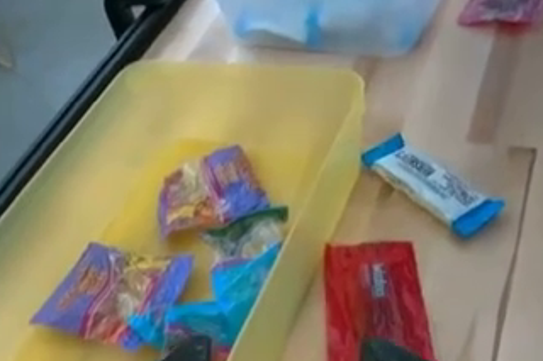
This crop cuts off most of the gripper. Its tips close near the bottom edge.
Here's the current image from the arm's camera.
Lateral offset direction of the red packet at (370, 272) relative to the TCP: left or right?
With respect to the fingers, the red packet at (370, 272) is located on the right.
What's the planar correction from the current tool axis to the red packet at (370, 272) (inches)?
The in-plane displacement from the gripper axis to the red packet at (370, 272) amounts to 2.6 inches right and 2.2 inches down.
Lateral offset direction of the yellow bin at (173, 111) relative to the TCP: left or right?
With respect to the fingers, the yellow bin at (173, 111) is located on the left.
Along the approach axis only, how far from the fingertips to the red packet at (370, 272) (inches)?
In the gripper's forward direction, the gap from the tips to the red packet at (370, 272) measures 7.8 inches.
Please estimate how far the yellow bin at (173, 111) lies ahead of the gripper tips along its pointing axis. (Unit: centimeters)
In the gripper's forward direction, the gap from the tips to the yellow bin at (173, 111) measures 34.2 centimeters.
